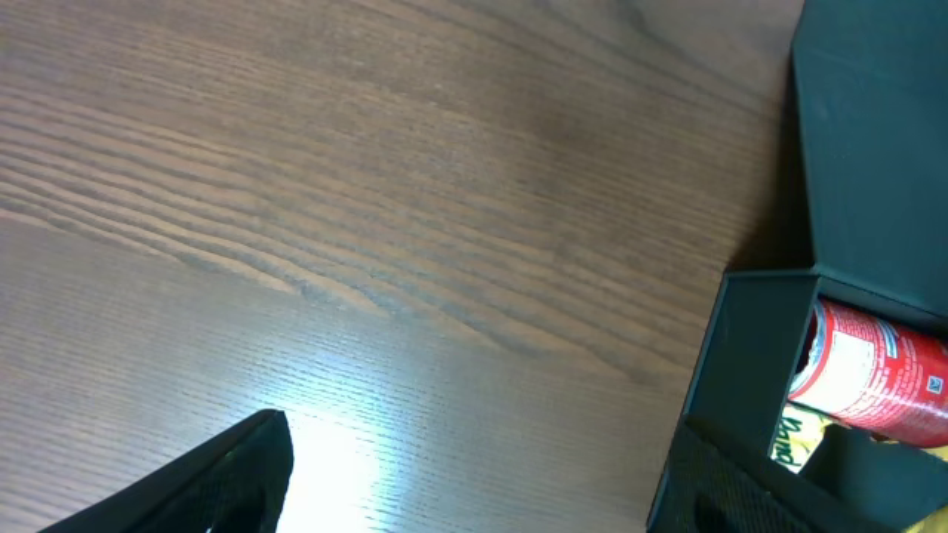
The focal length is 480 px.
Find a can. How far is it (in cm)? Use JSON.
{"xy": [870, 376], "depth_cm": 25.1}
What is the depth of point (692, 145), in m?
0.32
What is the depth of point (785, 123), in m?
0.33
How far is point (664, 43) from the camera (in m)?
0.32
